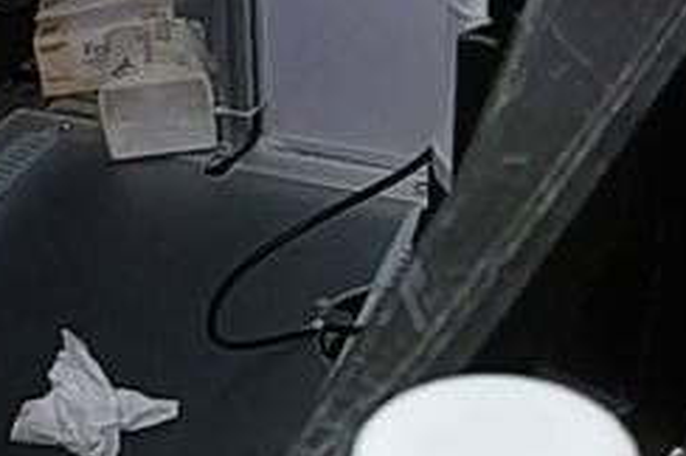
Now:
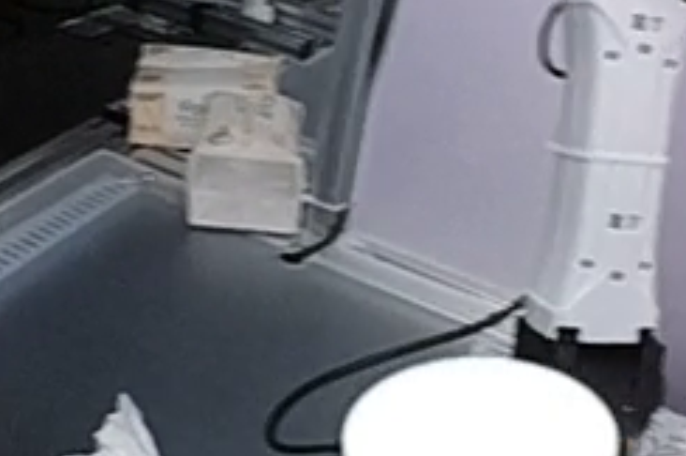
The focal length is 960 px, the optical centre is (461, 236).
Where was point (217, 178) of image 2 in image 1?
[129, 110]
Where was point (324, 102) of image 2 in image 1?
[218, 13]
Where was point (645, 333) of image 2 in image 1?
hidden
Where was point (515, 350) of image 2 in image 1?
[430, 206]
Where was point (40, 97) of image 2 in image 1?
out of view
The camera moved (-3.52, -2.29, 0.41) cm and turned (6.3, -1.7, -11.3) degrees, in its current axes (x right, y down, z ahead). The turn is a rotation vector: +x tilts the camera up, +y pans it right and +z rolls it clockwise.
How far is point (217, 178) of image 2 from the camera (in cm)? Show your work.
Match in image 1: (129, 110)
Lens distortion: too large to triangulate
Estimated depth ≈ 78.0 cm
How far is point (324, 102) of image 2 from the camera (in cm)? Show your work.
Match in image 1: (218, 13)
Lens distortion: too large to triangulate
Estimated depth ≈ 77.5 cm
